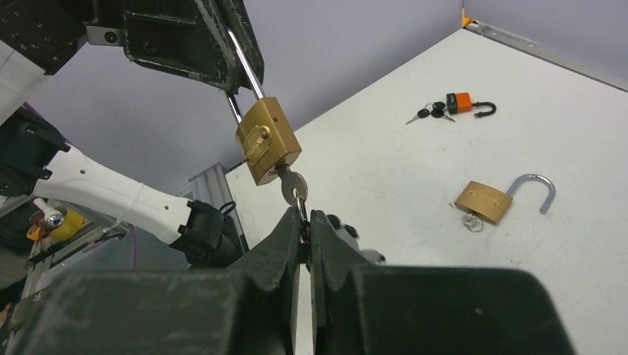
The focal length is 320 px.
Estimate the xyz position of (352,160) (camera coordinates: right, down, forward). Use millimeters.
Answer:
(84, -34, 668)

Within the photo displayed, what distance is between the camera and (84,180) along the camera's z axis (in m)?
0.43

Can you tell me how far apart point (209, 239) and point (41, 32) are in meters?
0.36

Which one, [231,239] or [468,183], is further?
[231,239]

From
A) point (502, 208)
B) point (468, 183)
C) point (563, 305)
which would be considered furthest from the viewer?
point (468, 183)

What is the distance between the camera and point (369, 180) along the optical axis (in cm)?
61.9

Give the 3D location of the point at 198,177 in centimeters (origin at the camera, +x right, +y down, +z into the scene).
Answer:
(-29.2, 0.0, 82.5)

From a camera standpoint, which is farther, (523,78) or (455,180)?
(523,78)

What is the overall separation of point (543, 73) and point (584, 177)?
0.839ft

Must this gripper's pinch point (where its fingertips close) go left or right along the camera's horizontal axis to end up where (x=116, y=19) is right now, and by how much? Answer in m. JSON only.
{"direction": "left", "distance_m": 0.102}

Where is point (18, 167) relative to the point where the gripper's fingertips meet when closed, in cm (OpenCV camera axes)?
(-34.8, -3.0, 23.1)

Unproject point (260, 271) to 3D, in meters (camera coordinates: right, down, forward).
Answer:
(-0.012, 0.023, 0.078)

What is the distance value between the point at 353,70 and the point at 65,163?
63.5 centimetres

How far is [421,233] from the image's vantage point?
516 mm

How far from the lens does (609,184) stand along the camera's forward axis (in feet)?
1.49

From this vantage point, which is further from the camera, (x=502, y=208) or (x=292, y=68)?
(x=292, y=68)

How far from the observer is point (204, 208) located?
0.54m

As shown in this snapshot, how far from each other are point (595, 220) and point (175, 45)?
54.6cm

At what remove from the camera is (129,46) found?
0.17 meters

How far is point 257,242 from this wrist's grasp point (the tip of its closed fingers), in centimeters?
50.5

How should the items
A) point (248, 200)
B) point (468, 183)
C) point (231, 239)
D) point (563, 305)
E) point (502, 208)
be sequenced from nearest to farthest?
1. point (563, 305)
2. point (502, 208)
3. point (468, 183)
4. point (231, 239)
5. point (248, 200)

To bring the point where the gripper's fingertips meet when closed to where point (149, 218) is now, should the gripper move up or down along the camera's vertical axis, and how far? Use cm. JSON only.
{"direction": "down", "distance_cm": 4.4}

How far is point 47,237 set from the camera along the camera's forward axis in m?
0.90

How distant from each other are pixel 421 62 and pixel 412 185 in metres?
0.37

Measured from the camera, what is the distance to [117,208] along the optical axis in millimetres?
455

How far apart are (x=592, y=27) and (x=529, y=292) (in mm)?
769

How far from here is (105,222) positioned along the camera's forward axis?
766 millimetres
